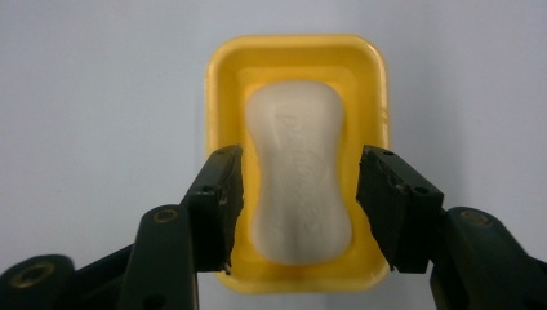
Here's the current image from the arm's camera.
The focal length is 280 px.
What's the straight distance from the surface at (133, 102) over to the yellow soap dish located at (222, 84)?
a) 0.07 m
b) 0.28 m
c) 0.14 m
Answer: a) 0.07 m
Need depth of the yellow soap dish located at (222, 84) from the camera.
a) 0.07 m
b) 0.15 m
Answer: b) 0.15 m
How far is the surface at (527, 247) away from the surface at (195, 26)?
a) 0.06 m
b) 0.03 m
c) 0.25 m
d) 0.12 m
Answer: c) 0.25 m
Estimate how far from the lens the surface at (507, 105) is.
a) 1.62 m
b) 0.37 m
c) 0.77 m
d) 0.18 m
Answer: d) 0.18 m
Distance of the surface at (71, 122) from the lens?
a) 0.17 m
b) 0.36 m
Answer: a) 0.17 m
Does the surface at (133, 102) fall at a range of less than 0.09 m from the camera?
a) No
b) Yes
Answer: a) No
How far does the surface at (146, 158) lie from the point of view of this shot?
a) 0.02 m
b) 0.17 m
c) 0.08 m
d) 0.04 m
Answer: b) 0.17 m
